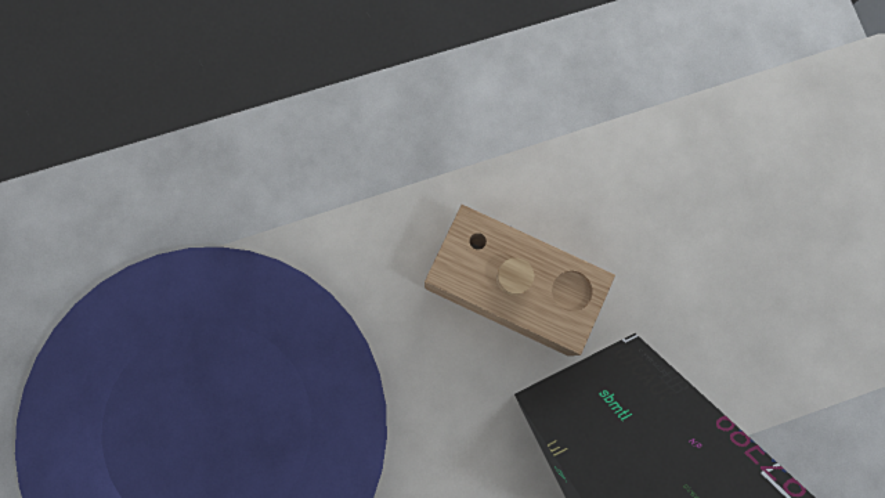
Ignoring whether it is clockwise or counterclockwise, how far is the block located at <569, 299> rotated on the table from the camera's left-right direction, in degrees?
25 deg.
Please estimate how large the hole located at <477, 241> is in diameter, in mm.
12 mm.
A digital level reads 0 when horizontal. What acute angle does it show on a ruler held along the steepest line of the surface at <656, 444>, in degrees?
57 deg.
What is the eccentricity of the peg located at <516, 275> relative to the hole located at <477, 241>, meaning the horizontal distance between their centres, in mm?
36 mm.
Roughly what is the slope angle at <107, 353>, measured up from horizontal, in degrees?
16 deg.
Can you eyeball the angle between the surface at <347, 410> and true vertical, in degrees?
80 deg.
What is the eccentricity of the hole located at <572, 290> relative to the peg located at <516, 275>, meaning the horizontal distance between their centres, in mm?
41 mm.
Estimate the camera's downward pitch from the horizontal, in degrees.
81 deg.
